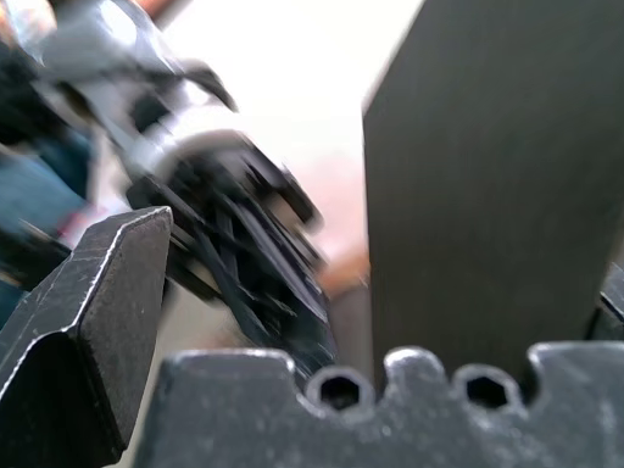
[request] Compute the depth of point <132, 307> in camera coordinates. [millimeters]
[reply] ~76 millimeters
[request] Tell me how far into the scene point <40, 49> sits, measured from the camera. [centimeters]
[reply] ~23.4 centimeters
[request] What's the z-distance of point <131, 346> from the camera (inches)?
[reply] ~2.9 inches
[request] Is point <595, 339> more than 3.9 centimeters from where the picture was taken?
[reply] Yes
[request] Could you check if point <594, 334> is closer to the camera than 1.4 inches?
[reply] No
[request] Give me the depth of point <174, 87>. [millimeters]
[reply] ~233 millimeters
